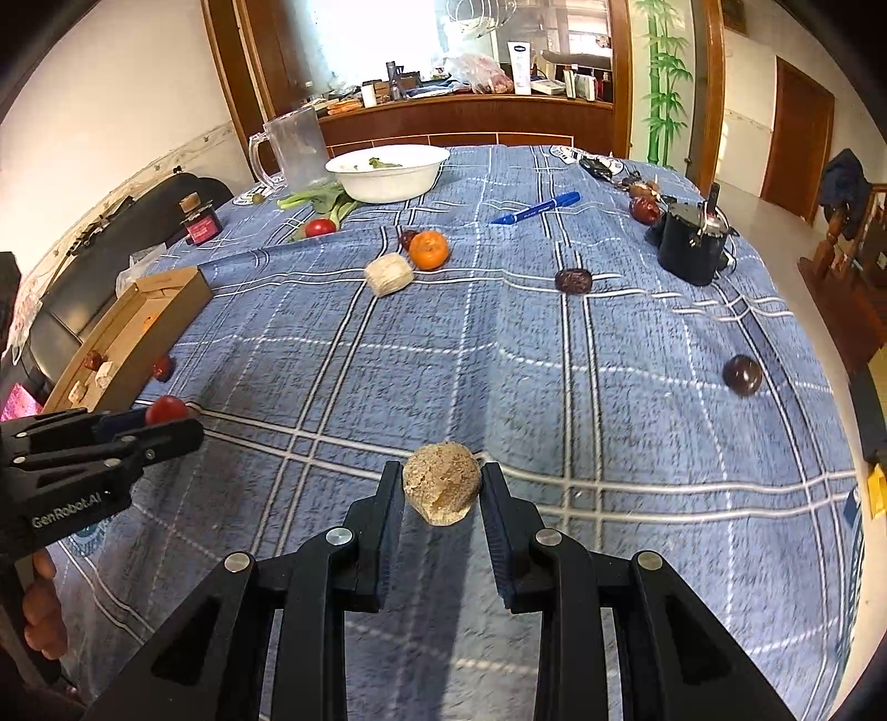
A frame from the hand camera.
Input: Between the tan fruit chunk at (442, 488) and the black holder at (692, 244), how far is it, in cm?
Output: 24.8 cm
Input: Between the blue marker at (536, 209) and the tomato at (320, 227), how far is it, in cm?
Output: 22.4 cm
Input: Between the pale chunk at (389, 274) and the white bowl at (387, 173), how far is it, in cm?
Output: 16.5 cm
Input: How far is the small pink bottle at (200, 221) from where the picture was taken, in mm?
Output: 411 mm
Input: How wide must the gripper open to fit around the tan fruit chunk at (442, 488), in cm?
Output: 2.8 cm
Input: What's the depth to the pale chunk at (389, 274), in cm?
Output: 23.7 cm
